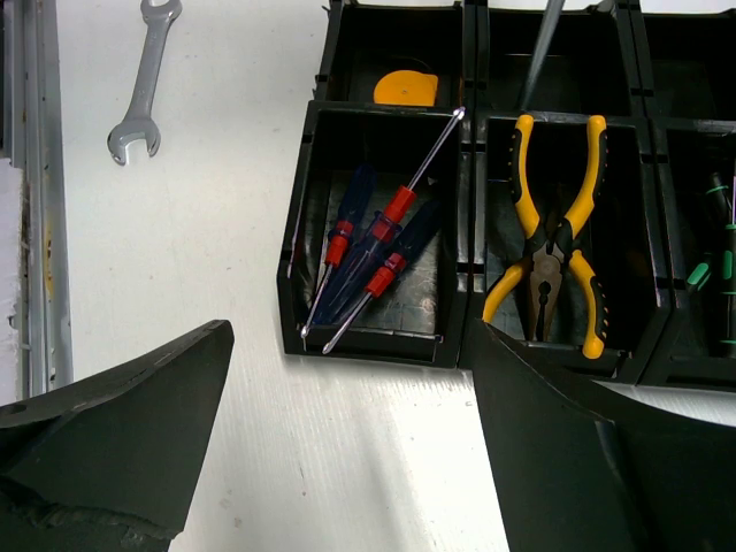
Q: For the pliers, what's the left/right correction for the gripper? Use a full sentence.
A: Compared with the fingertips, the pliers sits off to the side by 0.132m right.
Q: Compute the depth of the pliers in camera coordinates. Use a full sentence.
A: The pliers sits 0.317m from the camera.
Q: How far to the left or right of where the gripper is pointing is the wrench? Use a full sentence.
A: In the left-right direction, the wrench is displaced from the claw by 0.219m left.
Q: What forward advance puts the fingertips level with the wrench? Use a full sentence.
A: Along the tool axis, the wrench sits beyond the tool tip by 0.304m.
